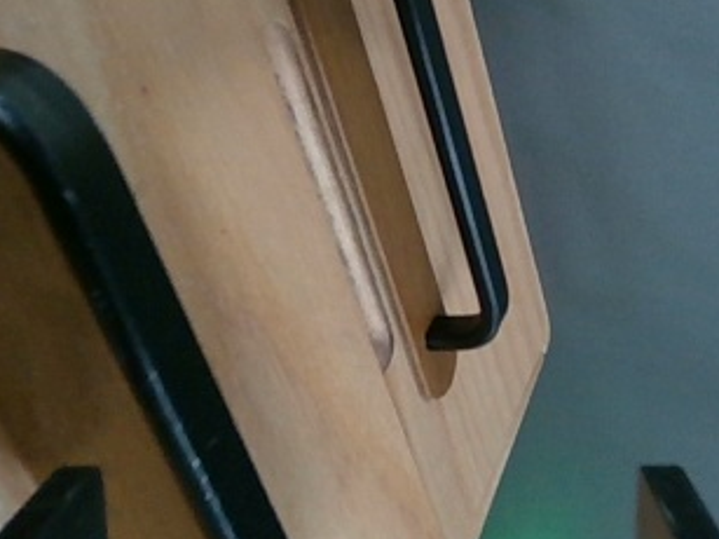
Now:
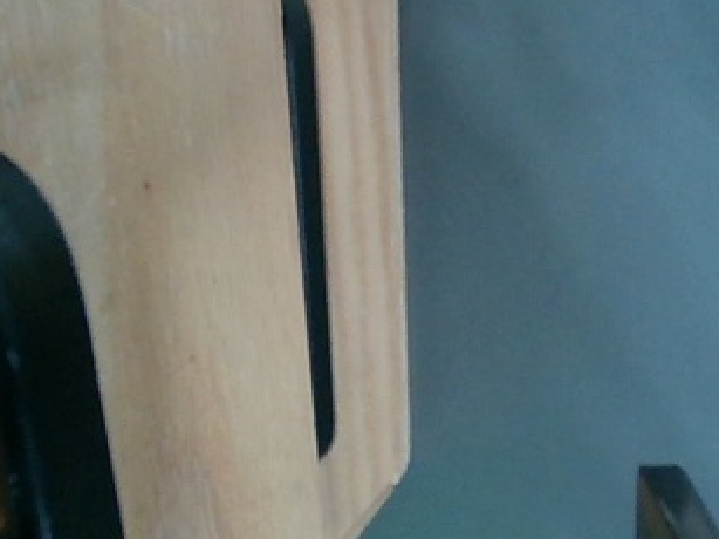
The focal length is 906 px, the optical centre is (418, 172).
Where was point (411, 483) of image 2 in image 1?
[555, 353]
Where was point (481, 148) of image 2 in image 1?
[555, 8]
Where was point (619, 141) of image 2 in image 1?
out of view
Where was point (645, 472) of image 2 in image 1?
on the gripper
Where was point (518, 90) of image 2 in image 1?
out of view
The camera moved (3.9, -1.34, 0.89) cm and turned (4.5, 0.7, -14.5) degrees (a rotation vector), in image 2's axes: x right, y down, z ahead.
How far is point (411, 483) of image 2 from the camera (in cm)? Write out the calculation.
Match in image 1: (555, 353)
Lens distortion: small
Corrected for the turn = (555, 353) rotated by (-4.5, -0.7, 14.5) degrees = (487, 455)
Shift in x = 487 − 411 = 76 px
Pixels from centre = 487 − 418 = 69 px
Depth = (focal length × move right − pixels from centre × move ahead) ÷ shift = (906 × 3.9 − 69 × 0.89) ÷ 76 = (3533.4 − 61.41) ÷ 76 = 3471.99 ÷ 76 = 45.7 cm
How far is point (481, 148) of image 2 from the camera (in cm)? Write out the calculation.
Match in image 1: (555, 8)
Lens distortion: small
Corrected for the turn = (555, 8) rotated by (-4.5, -0.7, 14.5) degrees = (570, 118)
Shift in x = 570 − 481 = 89 px
Pixels from centre = 570 − 418 = 152 px
Depth = (focal length × move right − pixels from centre × move ahead) ÷ shift = (906 × 3.9 − 152 × 0.89) ÷ 89 = (3533.4 − 135.28) ÷ 89 = 3398.12 ÷ 89 = 38.2 cm
